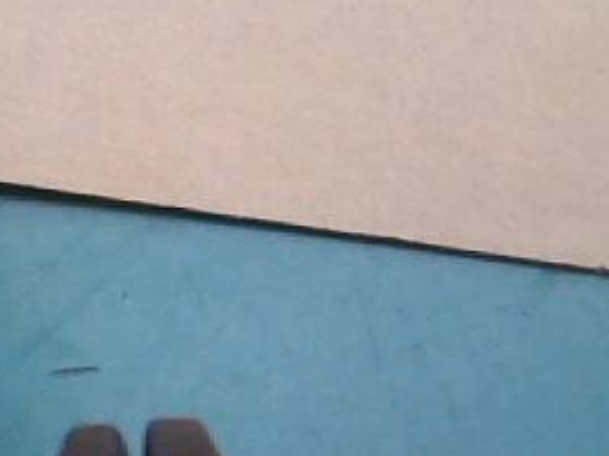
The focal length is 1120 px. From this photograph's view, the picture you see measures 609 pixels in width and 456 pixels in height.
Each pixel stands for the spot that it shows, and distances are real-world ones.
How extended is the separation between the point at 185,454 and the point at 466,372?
0.134m

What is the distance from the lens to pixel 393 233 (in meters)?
0.239

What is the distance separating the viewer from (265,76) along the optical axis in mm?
247

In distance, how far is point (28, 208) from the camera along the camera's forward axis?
22.8cm

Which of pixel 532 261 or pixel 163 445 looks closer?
pixel 163 445

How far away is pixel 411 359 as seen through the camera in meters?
0.232

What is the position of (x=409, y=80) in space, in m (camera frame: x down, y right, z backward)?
(-0.032, 0.022, -0.253)

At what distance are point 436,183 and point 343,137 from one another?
2.2cm

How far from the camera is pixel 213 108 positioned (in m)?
0.242

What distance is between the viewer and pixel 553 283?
0.796 feet

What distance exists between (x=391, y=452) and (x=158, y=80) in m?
0.091

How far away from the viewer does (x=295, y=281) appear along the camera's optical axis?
0.233 m

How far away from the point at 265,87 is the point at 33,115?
0.051 meters

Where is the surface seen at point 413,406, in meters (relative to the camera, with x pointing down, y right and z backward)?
(0.035, 0.021, -0.229)

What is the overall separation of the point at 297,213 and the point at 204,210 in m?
0.019

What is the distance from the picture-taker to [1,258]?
22.4cm

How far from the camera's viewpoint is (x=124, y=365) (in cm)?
22.1

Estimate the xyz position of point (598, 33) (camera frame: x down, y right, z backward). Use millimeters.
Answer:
(-43, 64, -265)

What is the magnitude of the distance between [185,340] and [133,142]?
1.74 inches

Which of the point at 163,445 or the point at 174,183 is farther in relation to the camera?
the point at 174,183
